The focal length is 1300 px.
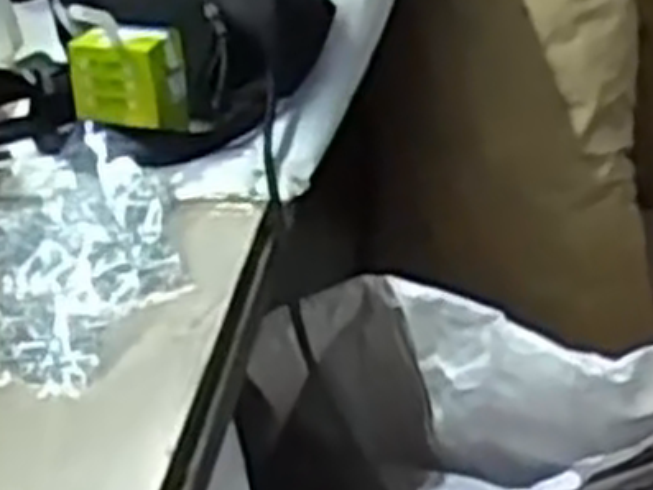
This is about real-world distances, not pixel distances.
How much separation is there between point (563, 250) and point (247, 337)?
1100 millimetres

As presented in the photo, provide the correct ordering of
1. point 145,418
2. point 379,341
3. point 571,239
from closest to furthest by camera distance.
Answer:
point 145,418 → point 379,341 → point 571,239

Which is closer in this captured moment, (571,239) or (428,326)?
(428,326)

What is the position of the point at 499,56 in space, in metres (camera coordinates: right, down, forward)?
(0.213, -0.232, 1.585)

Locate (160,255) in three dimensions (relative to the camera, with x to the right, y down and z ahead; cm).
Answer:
(-8.4, 0.5, 66.7)

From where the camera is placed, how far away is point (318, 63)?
2.791 feet

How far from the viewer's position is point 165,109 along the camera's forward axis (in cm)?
74.1

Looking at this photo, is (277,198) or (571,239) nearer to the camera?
(277,198)

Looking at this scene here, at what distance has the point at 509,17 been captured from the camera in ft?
5.257

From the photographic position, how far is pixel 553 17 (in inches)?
65.05

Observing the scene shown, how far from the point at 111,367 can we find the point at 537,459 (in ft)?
0.908

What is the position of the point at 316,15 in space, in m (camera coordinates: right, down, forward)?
(-0.006, -0.147, 0.830)

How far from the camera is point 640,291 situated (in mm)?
1801

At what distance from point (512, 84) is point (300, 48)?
816 mm

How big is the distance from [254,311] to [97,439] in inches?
4.57

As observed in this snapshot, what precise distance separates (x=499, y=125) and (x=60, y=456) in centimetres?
110.6

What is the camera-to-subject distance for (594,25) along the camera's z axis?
5.473 ft

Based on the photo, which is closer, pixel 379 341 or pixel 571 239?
pixel 379 341

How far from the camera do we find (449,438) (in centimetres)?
78.8

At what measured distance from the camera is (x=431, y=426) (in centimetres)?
79.0

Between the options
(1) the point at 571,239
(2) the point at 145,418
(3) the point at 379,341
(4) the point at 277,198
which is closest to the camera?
(2) the point at 145,418

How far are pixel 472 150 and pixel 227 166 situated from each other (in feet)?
2.811

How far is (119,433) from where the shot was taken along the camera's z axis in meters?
0.571
